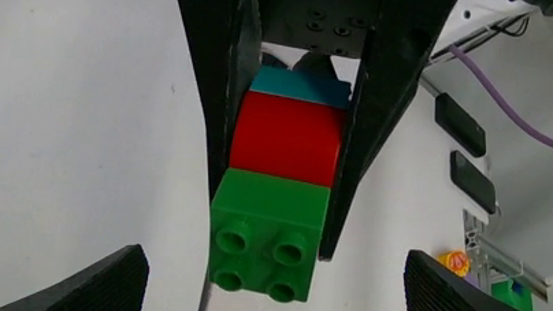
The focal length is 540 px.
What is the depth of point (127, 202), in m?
0.51
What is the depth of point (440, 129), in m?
1.03
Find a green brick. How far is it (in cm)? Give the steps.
Position in the image: (263, 236)
Edge pixels: (252, 289), (275, 177)
Apparent size = sqrt((275 - 252)**2 + (289 - 177)**2) = 114 px
Physical size ~ 3.4 cm
Distance from the camera = focal length * physical size / apparent size = 540 * 3.4 / 114 = 16.1 cm
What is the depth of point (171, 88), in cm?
59.4
